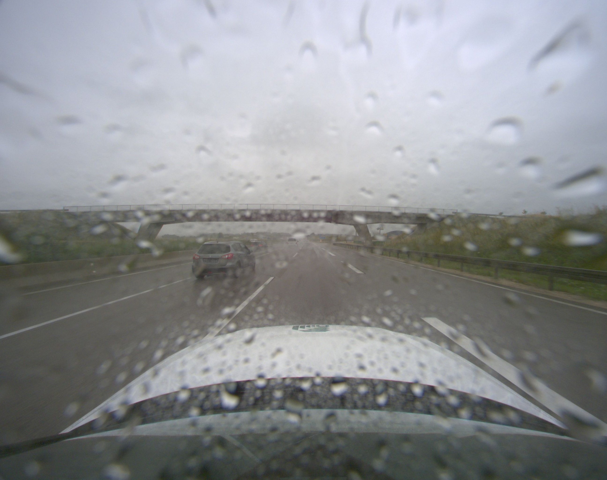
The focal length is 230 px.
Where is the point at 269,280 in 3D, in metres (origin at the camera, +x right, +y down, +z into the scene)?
(-1.49, 1.60, 8.88)

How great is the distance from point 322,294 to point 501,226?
17.4 metres

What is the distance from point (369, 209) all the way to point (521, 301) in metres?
38.2

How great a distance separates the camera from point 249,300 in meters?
5.77

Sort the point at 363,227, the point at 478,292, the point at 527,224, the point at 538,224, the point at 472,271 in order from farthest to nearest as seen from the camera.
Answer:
1. the point at 363,227
2. the point at 527,224
3. the point at 538,224
4. the point at 472,271
5. the point at 478,292

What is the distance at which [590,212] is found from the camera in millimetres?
12253

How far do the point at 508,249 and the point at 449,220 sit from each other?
1227 inches

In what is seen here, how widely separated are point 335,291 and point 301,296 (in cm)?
113

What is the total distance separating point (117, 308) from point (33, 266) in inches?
247

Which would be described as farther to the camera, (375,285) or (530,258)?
(530,258)

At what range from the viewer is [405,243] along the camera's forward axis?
93.9 feet

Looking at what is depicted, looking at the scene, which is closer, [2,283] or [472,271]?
[2,283]

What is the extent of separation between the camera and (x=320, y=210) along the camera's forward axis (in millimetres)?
42600

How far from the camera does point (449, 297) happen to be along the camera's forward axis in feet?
19.3

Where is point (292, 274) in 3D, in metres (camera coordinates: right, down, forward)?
(-0.69, 1.58, 10.05)

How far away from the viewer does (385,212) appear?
1674 inches

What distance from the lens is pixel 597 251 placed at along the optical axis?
30.2 ft

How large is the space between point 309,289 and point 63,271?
10.2 metres

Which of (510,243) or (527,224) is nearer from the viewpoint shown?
(510,243)

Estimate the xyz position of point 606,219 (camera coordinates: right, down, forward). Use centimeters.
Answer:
(1377, -85, 1046)

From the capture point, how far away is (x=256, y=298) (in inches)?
235

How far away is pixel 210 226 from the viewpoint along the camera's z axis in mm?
7148

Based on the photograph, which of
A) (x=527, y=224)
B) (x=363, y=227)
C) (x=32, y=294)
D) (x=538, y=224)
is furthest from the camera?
(x=363, y=227)
